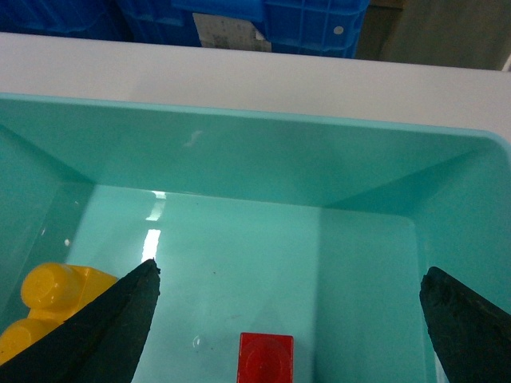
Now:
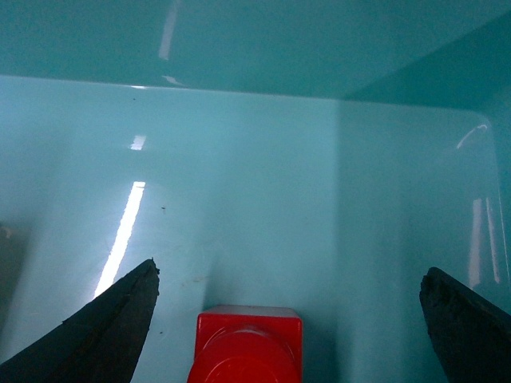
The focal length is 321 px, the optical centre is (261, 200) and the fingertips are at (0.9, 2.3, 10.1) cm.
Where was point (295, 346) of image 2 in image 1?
[290, 350]
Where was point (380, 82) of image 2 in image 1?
[347, 199]
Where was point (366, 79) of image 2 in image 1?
[338, 197]
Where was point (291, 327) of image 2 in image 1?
[288, 340]
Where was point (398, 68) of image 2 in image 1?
[358, 192]
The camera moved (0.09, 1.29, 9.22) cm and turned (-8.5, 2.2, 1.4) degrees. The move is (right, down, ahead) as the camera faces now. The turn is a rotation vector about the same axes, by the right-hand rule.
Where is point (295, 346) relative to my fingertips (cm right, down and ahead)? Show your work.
Same point in image 1: (290, 350)
Lens distortion: small
With the camera's turn undone = (290, 350) rotated by (8.5, -2.2, -1.4) degrees = (279, 294)
Disparity in y = 294 - 346 = -52 px
Pixels from centre = 294 - 200 = 94 px
Depth = (focal length × move down - pixels from centre × move ahead) / disparity = (321 × 1.29 - 94 × 9.22) / (-52) = (414.09 - 866.68) / (-52) = -452.59 / (-52) = 8.7 cm
Right of the camera = (x - centre x) × depth / focal length = (295 - 261) × 8.7 / 321 = 0.9 cm
Down from the camera = (y - centre y) × depth / focal length = (346 - 200) × 8.7 / 321 = 4.0 cm
From the fingertips = (right, down, depth) - fingertips = (0.9, 4.0, 8.7) - (0.9, 2.3, 10.1) = (0.0, 1.7, -1.4) cm
Would the fingertips close on that exact spot? yes
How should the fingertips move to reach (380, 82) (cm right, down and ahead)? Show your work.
Same point in image 1: (347, 199)
Lens distortion: small
With the camera's turn undone = (347, 199) rotated by (8.5, -2.2, -1.4) degrees = (334, 149)
Disparity in y = 149 - 82 = 67 px
Pixels from centre = 149 - 200 = -51 px
Depth = (focal length × move down - pixels from centre × move ahead) / disparity = (321 × 1.29 - (-51) × 9.22) / 67 = (414.09 - (-470.22)) / 67 = 884.31 / 67 = 13.2 cm
Right of the camera = (x - centre x) × depth / focal length = (380 - 261) × 13.2 / 321 = 4.9 cm
Down from the camera = (y - centre y) × depth / focal length = (82 - 200) × 13.2 / 321 = -4.9 cm
From the fingertips = (right, down, depth) - fingertips = (4.9, -4.9, 13.2) - (0.9, 2.3, 10.1) = (4.0, -7.2, 3.1) cm
Would the fingertips close on that exact spot? no
